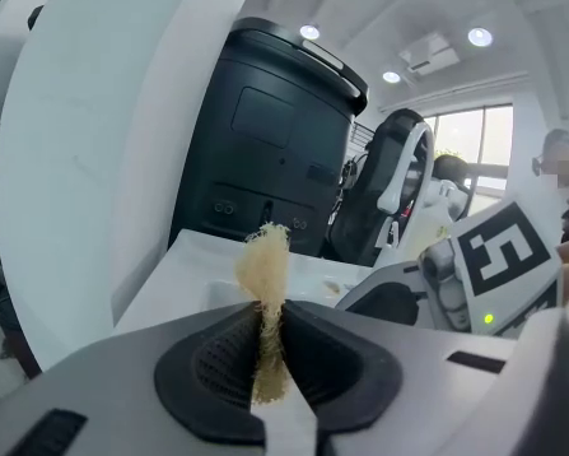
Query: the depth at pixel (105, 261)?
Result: 14.8 cm
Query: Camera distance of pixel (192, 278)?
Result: 25.6 cm
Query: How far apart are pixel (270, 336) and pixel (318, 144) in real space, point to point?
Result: 52.8 cm
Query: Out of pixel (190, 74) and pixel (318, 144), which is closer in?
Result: pixel (190, 74)
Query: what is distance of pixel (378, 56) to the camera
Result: 397.5 cm
